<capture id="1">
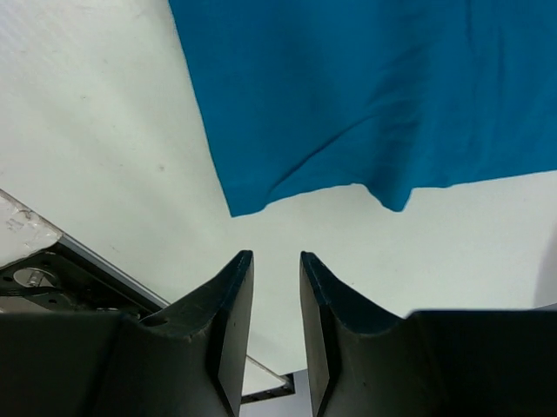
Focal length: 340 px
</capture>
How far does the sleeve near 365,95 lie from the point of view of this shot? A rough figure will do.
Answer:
180 mm
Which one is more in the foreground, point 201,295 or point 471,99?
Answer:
point 201,295
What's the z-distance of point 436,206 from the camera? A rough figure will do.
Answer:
250 mm
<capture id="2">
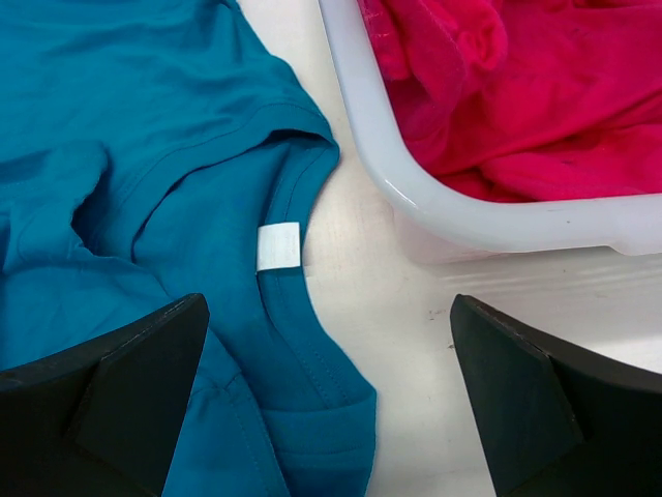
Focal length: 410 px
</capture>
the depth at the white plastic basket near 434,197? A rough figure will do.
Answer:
104 mm
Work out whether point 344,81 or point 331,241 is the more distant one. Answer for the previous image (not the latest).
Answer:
point 331,241
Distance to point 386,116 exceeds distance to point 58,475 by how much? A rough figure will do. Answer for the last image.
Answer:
45 mm
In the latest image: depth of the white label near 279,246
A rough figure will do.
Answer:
199 mm
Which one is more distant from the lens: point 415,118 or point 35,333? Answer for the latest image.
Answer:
point 35,333
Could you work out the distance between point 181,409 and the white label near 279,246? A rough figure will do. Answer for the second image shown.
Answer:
92 mm
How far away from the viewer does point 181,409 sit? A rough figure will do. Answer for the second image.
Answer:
125 mm
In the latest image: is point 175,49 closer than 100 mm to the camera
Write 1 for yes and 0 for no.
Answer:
0
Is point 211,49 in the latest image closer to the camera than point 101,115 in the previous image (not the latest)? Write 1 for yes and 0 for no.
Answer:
0
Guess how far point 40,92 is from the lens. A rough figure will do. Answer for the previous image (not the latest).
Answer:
165 mm
